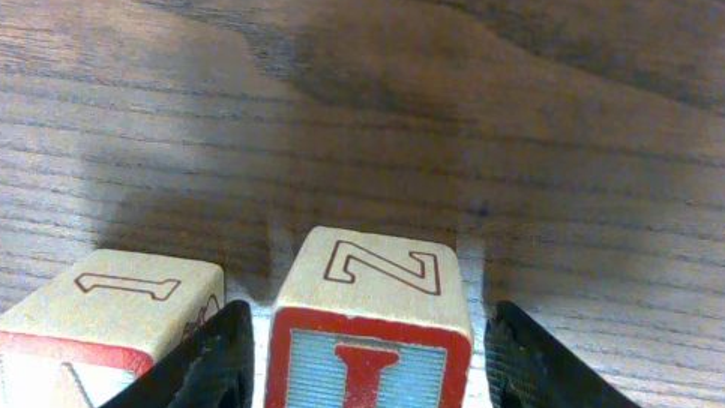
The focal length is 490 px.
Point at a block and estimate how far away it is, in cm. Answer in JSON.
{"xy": [370, 347], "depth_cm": 7.1}
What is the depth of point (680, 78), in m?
0.087
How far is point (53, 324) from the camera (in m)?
0.078
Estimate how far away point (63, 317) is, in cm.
8.0
